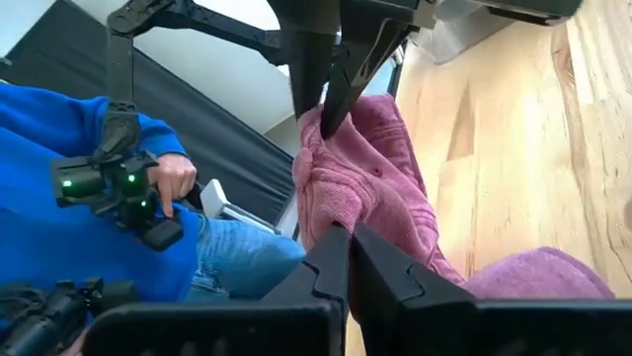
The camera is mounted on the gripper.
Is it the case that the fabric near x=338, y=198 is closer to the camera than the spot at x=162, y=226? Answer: Yep
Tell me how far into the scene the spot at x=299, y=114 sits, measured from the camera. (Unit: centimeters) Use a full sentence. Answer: The spot at x=299, y=114 appears at a camera distance of 17.8 cm.
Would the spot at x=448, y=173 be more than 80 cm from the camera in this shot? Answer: Nope
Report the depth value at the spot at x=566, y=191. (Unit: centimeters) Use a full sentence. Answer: In this image, the depth of the spot at x=566, y=191 is roughly 24.9 cm.
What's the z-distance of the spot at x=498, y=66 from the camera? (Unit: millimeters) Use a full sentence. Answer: The estimated depth of the spot at x=498, y=66 from the camera is 377 mm.
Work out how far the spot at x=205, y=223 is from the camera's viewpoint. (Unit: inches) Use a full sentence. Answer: The z-distance from the camera to the spot at x=205, y=223 is 33.0 in.
